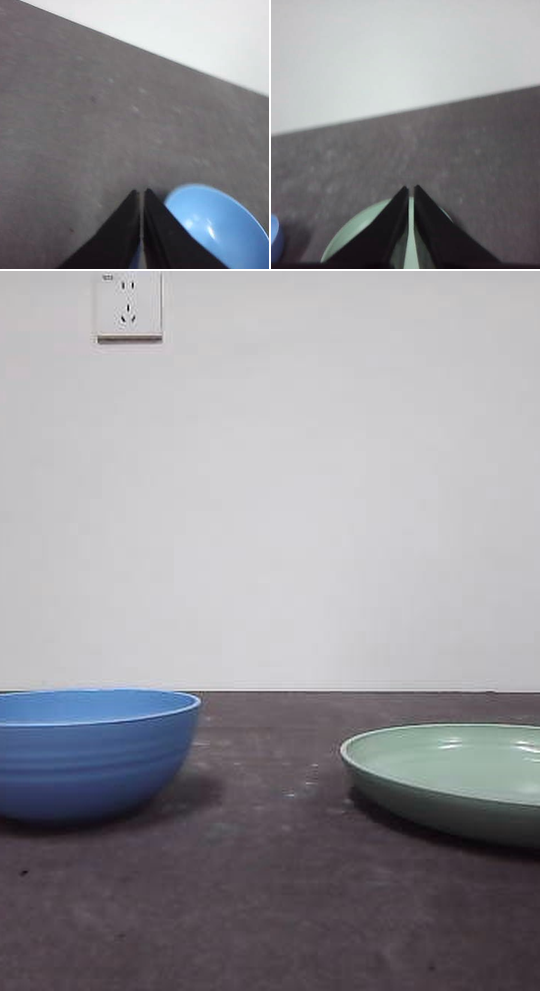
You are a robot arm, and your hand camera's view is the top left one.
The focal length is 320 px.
In this image, the blue bowl @ column 224, row 235 sits on the gripper's right.
Seen from the hand camera, aiming at the blue bowl @ column 224, row 235 calls for a shift down.
In the pointing direction, the distance still to close between the jaws and the blue bowl @ column 224, row 235 is 0.205 metres.
